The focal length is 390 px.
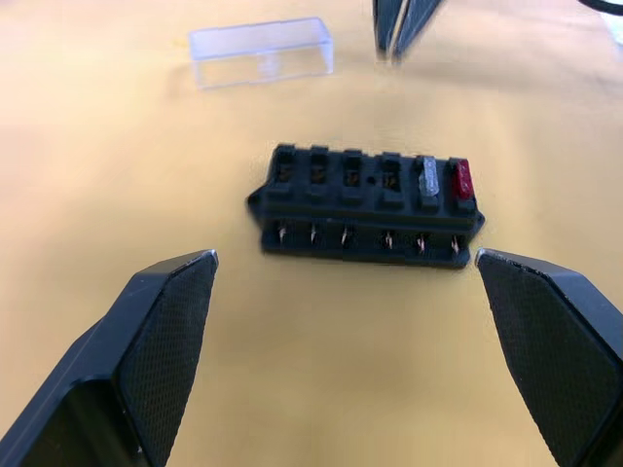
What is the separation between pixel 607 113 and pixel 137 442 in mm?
300

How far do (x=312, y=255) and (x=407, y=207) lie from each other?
0.05m

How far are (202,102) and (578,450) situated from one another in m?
0.23

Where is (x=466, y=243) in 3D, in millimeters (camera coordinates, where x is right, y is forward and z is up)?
(68, 167, -5)

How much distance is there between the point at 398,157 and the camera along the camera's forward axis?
174 mm

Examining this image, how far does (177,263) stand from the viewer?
0.272 feet

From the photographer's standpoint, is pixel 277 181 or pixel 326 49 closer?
pixel 277 181

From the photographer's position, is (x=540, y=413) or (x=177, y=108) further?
(x=177, y=108)

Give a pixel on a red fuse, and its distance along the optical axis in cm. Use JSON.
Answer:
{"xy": [461, 179], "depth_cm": 16.4}

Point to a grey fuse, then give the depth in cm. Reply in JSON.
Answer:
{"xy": [429, 179], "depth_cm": 16.5}

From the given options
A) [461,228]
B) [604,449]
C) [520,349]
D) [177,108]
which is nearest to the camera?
[604,449]

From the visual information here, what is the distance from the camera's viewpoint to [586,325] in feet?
0.21

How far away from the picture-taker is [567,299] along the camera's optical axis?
0.07 meters

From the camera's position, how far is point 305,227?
168 mm

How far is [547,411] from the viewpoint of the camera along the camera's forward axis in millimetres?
72

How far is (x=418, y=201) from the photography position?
164mm

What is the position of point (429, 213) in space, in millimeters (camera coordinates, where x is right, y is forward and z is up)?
(50, 160, 7)

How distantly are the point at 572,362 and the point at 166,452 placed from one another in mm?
74

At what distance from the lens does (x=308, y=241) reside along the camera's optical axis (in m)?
0.17

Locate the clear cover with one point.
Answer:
[261, 51]
